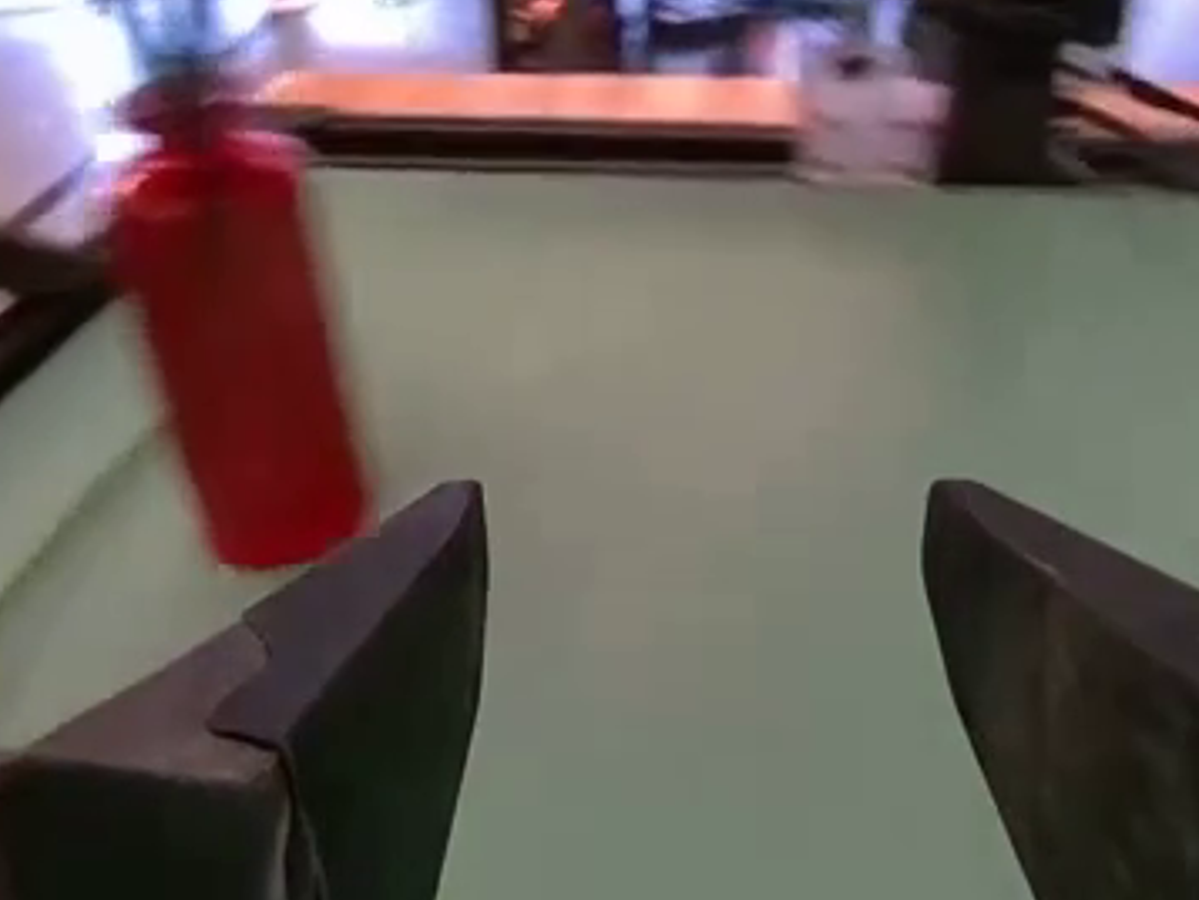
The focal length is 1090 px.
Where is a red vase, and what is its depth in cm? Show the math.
Location: (209, 240)
Endpoints: (146, 341), (324, 306)
Size in the image = sqrt((324 - 146)^2 + (341 - 306)^2) = 181 px
Actual size: about 4.5 cm
Depth = focal length * actual size / size in the image = 1090 * 4.5 / 181 = 27.1 cm
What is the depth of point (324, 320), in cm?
28.8
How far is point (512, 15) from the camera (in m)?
2.444
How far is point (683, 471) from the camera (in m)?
0.333
